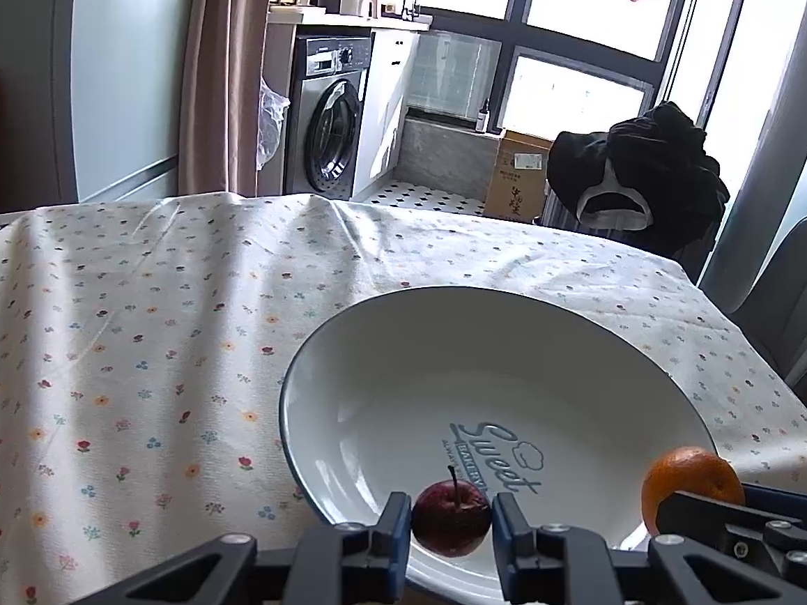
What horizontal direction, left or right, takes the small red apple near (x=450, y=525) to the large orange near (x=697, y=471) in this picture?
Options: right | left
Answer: right
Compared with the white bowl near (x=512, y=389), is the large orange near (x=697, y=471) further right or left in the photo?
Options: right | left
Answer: right
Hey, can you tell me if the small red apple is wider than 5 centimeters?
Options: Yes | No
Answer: No
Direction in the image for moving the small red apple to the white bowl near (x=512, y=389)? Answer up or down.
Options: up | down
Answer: up
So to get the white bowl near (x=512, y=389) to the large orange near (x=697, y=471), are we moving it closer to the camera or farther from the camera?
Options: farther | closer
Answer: closer
